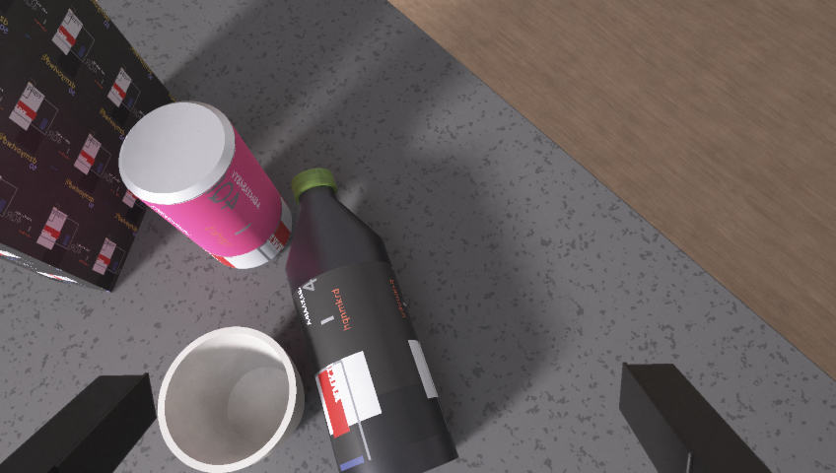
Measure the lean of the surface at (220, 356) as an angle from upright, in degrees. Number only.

10

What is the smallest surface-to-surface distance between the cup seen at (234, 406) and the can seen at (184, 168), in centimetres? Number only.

5.8

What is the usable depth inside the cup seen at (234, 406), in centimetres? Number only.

6.2

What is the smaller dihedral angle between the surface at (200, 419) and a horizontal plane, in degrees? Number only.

79

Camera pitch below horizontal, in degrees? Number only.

68

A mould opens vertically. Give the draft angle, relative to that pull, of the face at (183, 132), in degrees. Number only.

90

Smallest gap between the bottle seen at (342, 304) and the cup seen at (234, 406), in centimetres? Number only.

0.8

